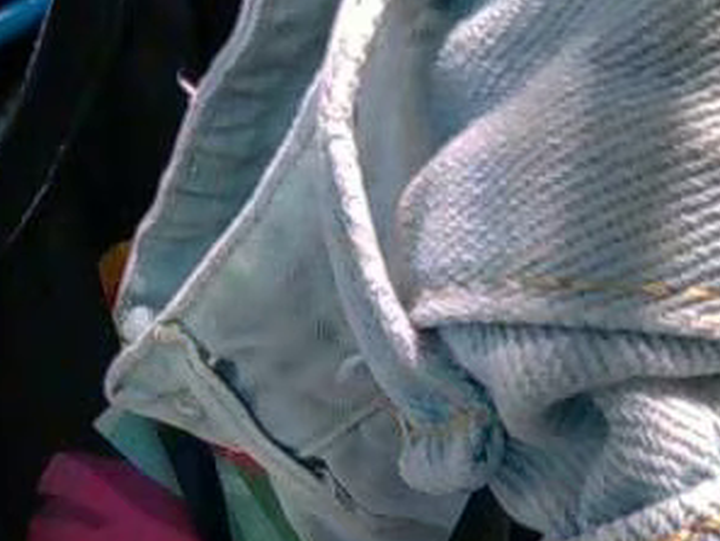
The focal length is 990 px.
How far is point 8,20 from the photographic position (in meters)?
0.20

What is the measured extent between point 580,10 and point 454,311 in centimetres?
2.1

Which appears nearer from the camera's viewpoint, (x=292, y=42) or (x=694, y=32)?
(x=694, y=32)

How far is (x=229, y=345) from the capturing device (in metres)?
0.13

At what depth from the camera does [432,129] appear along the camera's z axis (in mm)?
71

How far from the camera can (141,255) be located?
14.5 centimetres

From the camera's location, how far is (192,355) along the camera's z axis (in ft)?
0.44

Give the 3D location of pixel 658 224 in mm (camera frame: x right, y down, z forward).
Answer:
(18, -3, 59)

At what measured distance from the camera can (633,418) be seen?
6.0 cm

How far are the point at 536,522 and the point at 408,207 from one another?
2.4cm

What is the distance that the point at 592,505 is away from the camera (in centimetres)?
6.2

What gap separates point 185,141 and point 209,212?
12 millimetres

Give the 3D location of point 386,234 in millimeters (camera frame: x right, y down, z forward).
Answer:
(2, -3, 72)

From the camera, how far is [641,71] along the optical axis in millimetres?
59

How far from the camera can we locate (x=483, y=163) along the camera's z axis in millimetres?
65

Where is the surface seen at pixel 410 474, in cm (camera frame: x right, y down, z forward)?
(0.4, 1.6, 7.6)
